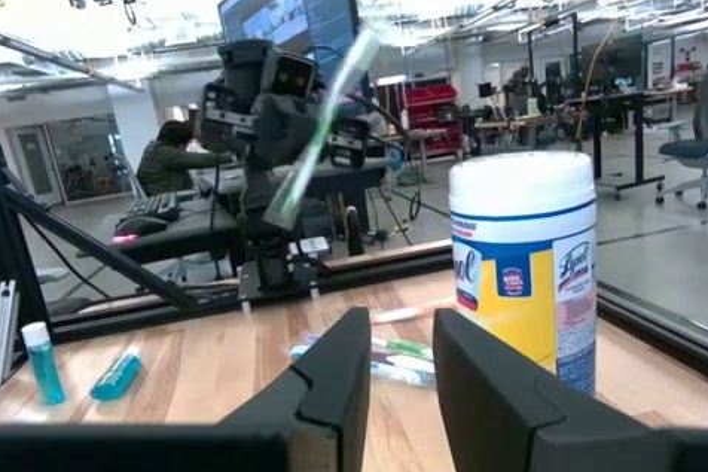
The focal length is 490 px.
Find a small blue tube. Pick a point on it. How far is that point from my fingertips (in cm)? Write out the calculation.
Where the fingertips would meet: pixel (402, 327), depth ≈ 10.9 cm
Small blue tube: pixel (112, 384), depth ≈ 53.6 cm
Forward = object depth - fingertip depth = 53.6 - 10.9 = 42.7 cm
Right of the fingertips ≈ -28.1 cm
Down from the fingertips ≈ 13.7 cm
Total distance = √(forward² + right² + down²) = √(42.7² + (-28.1)² + 13.7²) = 52.9 cm
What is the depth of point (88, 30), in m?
4.64
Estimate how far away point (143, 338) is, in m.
0.69
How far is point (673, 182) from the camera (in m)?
4.66
